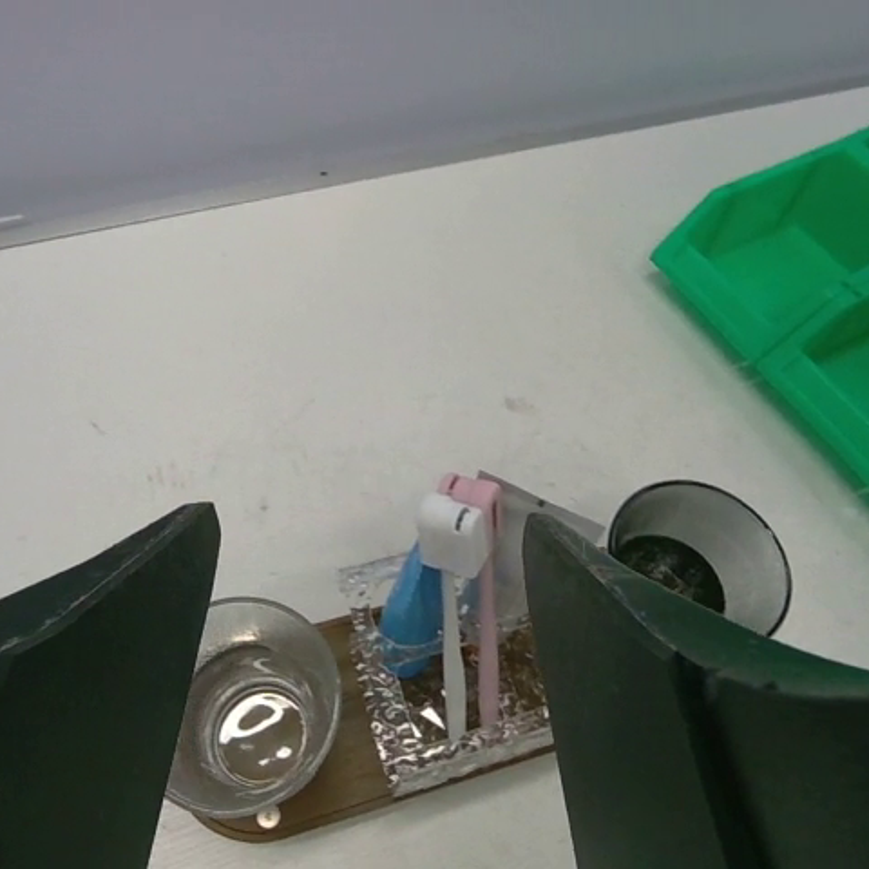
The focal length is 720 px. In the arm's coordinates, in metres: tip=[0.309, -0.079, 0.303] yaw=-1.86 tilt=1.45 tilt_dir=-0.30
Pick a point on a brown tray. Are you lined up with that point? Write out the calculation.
Brown tray: pixel (348, 788)
Where the gripper would land if lowered vertically: (357, 743)
Gap right in the image ≈ -0.003 m
Gap up in the image ≈ -0.022 m
Image right, in the arm's axes = (cos(yaw), sin(yaw)) = (cos(-1.86), sin(-1.86)) = (-0.285, -0.958)
Image up, in the arm's axes = (-sin(yaw), cos(yaw)) = (0.958, -0.285)
Move = gap right · image right + gap up · image up = -0.003 · (-0.285, -0.958) + (-0.022) · (0.958, -0.285) = (-0.020, 0.009) m
Target = tip + move = (0.309, -0.079) + (-0.020, 0.009) = (0.289, -0.070) m
Distance to move = √((-0.020)² + 0.009²) = 0.022 m
Lined up (within 0.02 m)? 0.022 ≥ 0.02, so no
